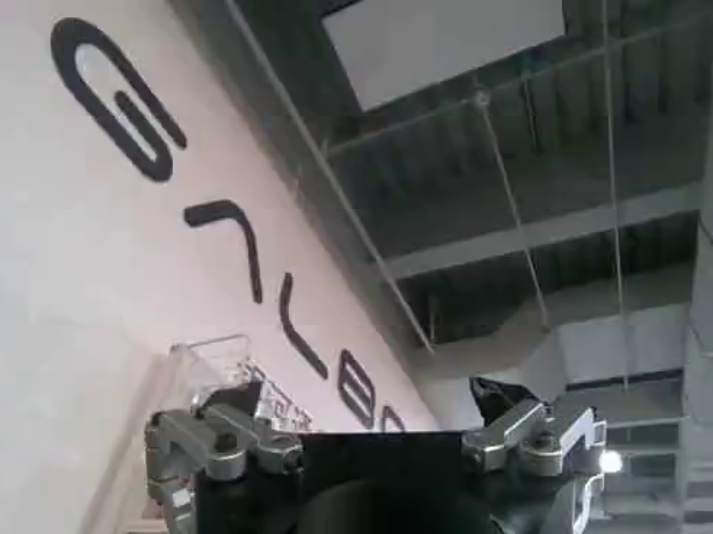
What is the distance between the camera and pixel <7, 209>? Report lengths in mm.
Approximately 142 mm.
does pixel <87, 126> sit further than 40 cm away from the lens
No.
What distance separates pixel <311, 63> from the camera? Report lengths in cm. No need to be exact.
It's about 37 cm away.
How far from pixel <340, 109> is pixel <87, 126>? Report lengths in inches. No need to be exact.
I'd say 10 in.
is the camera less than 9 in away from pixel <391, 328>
No.
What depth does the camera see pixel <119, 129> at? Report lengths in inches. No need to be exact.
Approximately 8 in.
